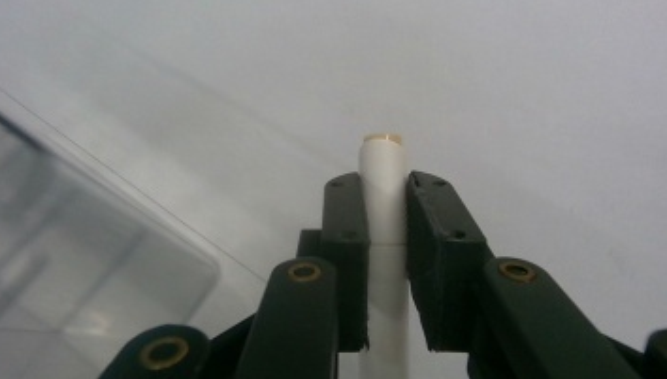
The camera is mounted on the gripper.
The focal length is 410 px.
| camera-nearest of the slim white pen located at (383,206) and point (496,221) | slim white pen located at (383,206) |
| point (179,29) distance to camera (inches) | 9.0 |
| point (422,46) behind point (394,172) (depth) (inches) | 4.6 |
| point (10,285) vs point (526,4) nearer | point (10,285) |
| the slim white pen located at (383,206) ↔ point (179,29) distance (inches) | 7.5 |
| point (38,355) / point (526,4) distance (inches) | 11.1 |
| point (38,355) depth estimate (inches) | 6.6 |
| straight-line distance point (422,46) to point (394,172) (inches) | 5.5 |
